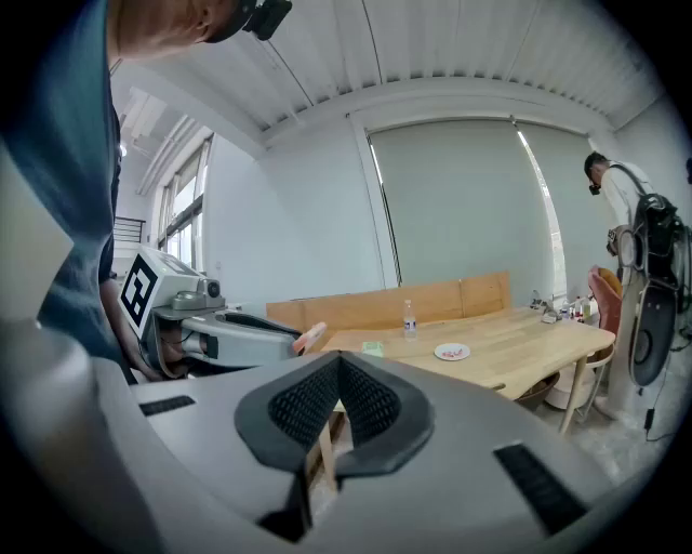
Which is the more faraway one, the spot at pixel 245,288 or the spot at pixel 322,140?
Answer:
The farther one is the spot at pixel 245,288.
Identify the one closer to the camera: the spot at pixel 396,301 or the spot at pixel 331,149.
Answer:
The spot at pixel 396,301, I think.
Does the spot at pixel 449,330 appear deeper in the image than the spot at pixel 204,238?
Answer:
No.
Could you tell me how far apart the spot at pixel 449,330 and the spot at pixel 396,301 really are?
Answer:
The distance is about 0.40 metres.
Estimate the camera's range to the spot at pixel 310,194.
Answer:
1.39 metres or so.
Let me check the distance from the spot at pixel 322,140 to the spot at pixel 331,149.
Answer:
Estimated: 0.18 metres.
